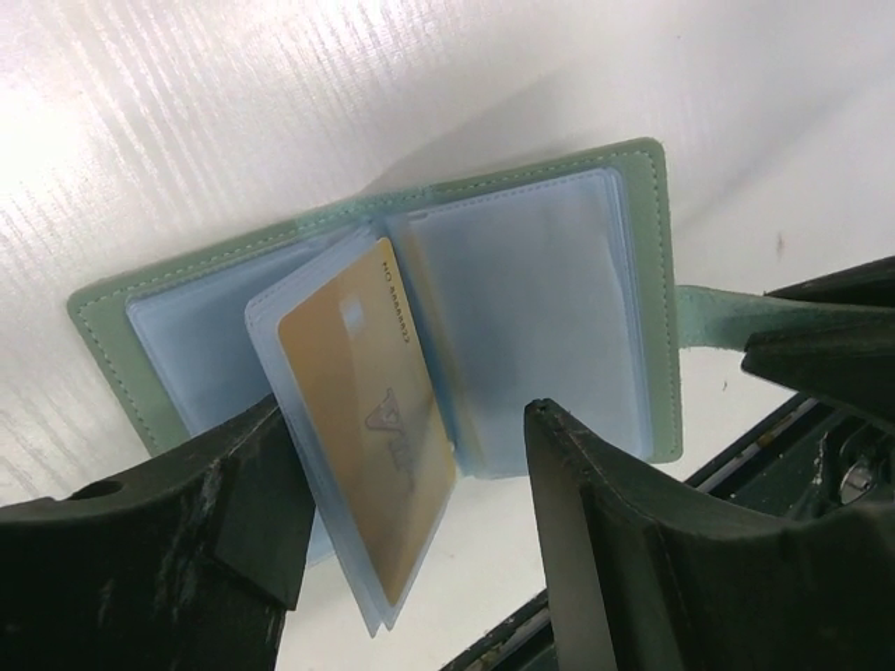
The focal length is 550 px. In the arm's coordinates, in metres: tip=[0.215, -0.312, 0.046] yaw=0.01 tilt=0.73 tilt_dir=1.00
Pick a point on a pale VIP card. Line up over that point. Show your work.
Pale VIP card: pixel (350, 341)
Spot straight below the gripper: (417, 401)
Error right in the picture ≈ -0.021 m
Error up in the picture ≈ 0.023 m
Picture right, in the arm's axes = (cos(yaw), sin(yaw)) = (cos(0.01), sin(0.01)) = (1.000, 0.010)
Picture up, in the arm's axes = (-sin(yaw), cos(yaw)) = (-0.010, 1.000)
Move = error right × picture right + error up × picture up = -0.021 × (1.000, 0.010) + 0.023 × (-0.010, 1.000) = (-0.021, 0.023) m
New position = tip + move = (0.215, -0.312) + (-0.021, 0.023) = (0.194, -0.289) m
Distance to move = √((-0.021)² + 0.023²) = 0.031 m
Lined up before the move (within 0.02 m)? 0.031 ≥ 0.02, so no
